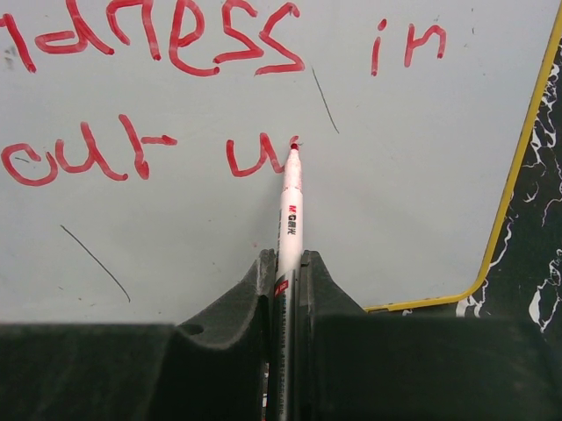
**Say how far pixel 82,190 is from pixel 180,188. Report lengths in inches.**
Somewhere around 1.7 inches.

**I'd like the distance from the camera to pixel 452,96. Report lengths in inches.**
I'd estimate 7.1 inches.

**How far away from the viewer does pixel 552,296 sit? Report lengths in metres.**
0.279 metres.

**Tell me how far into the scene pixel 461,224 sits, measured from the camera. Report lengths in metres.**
Somewhere near 0.218 metres.

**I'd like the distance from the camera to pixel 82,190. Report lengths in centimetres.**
That's 18.3 centimetres.

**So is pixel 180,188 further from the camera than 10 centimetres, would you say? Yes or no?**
yes

